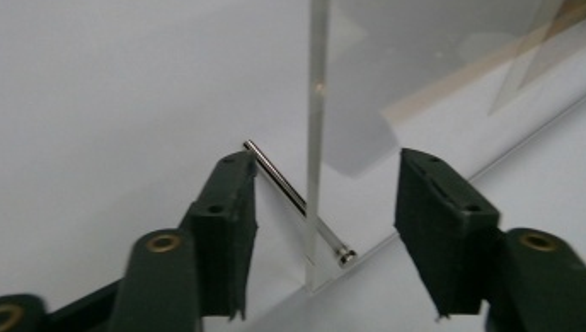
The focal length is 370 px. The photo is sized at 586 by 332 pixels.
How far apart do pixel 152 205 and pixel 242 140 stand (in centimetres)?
4.9

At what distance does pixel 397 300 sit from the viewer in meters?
0.143

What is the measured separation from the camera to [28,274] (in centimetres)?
13.3

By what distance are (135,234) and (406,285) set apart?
0.355 feet

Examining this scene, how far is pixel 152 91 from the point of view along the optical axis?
18.2 cm

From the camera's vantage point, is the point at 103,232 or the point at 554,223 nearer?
the point at 103,232

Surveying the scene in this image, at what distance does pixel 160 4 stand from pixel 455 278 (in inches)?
8.44

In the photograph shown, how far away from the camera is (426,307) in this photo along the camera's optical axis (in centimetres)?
14.2

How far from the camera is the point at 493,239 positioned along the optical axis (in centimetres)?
7.4

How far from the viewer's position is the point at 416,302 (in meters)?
0.143

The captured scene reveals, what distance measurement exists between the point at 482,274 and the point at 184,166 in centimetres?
12.4

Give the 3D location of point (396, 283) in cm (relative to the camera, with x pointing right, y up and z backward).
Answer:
(4.0, -4.6, -14.6)

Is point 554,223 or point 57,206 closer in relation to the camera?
point 57,206

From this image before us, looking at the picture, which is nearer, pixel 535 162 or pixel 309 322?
pixel 309 322

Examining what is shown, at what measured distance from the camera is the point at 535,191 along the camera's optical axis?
0.183 meters

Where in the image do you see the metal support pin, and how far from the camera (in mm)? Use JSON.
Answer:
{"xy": [297, 201], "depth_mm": 154}

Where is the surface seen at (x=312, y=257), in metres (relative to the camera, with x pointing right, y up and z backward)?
(0.008, -0.036, -0.148)

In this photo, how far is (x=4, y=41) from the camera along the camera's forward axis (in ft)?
0.615
